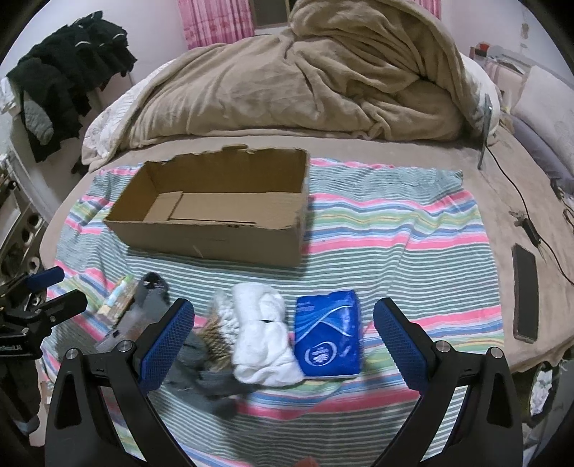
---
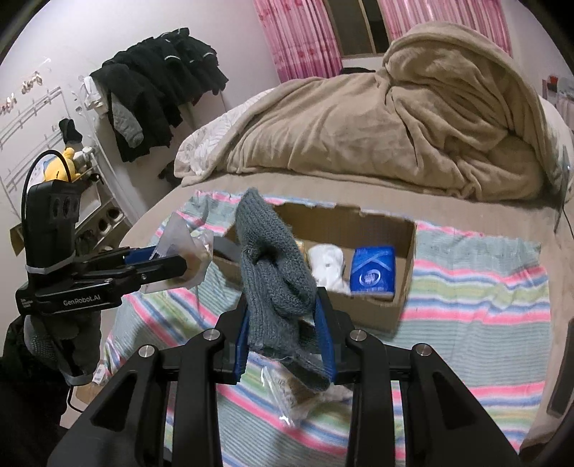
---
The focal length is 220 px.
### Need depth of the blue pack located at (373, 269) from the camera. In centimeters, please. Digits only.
25.5

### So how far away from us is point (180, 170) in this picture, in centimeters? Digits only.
84.3

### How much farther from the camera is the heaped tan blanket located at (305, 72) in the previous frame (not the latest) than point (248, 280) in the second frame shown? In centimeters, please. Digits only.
27.7

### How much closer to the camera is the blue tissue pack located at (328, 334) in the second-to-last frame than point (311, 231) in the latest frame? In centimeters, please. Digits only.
17.7

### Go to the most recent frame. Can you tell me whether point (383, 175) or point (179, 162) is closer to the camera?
point (383, 175)

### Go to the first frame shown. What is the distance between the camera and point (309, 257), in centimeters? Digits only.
23.5

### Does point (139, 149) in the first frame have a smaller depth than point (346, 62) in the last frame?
yes

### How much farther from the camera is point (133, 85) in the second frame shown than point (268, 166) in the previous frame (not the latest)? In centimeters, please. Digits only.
61.9

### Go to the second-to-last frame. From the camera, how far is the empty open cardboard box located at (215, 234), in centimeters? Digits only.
19.2

